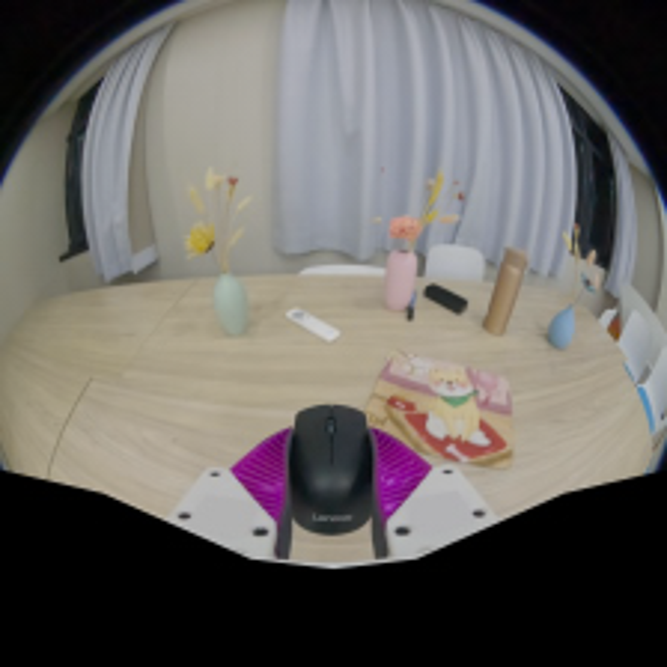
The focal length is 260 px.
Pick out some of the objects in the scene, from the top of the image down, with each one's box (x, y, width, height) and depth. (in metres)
1. yellow flower: [185, 223, 29, 36]; 0.396 m
2. white chair: [423, 244, 62, 39]; 1.113 m
3. brown bottle: [482, 247, 45, 89]; 0.455 m
4. pink vase: [384, 250, 33, 60]; 0.578 m
5. green vase: [214, 274, 33, 62]; 0.470 m
6. white remote control: [286, 310, 53, 32]; 0.583 m
7. dog print mouse pad: [366, 351, 146, 116]; 0.377 m

